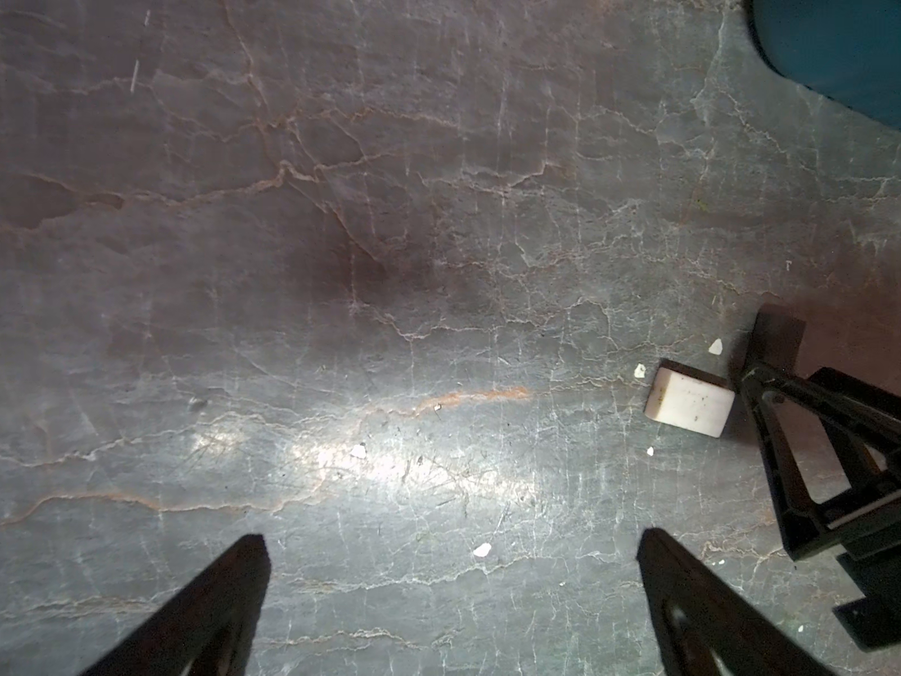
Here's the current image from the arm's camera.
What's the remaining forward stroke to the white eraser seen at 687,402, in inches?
3.8 inches
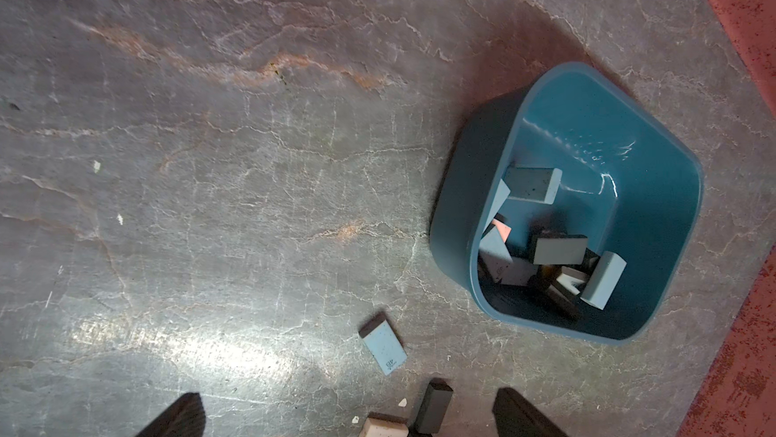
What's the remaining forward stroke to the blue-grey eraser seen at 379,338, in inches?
4.8 inches
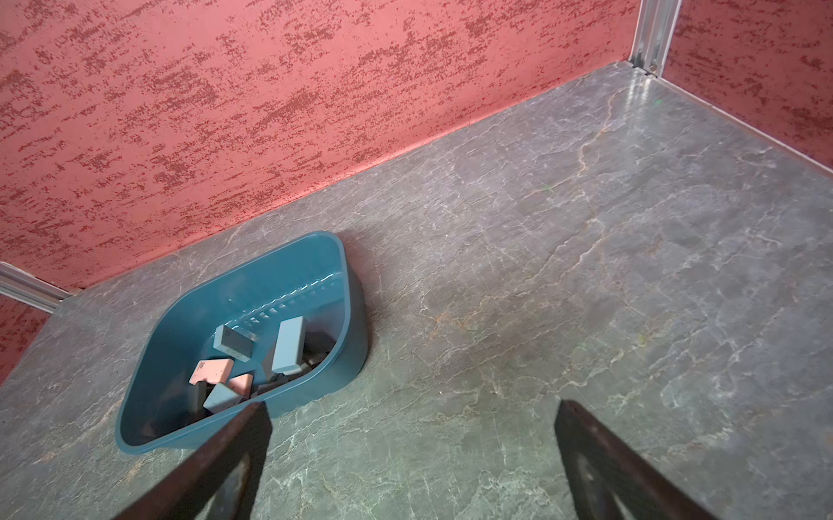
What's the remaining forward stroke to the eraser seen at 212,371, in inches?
7.2 inches
